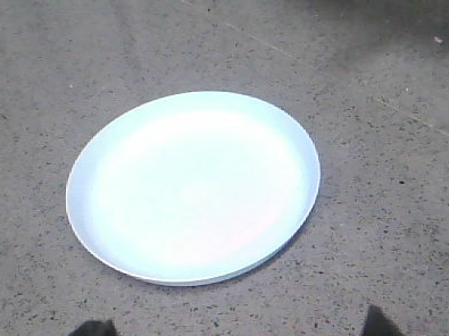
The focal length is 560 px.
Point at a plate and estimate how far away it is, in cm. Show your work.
Pixel: (191, 189)
Opposite edges: (67, 189), (317, 189)
Span in pixels = 317 − 67 = 250 px
True span ≈ 18.0 cm
Depth = focal length × true span / span in pixels = 560 × 18.0 / 250 = 40.3 cm
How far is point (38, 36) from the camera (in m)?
0.572
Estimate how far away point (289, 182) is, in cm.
40.7
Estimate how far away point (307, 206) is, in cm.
38.4
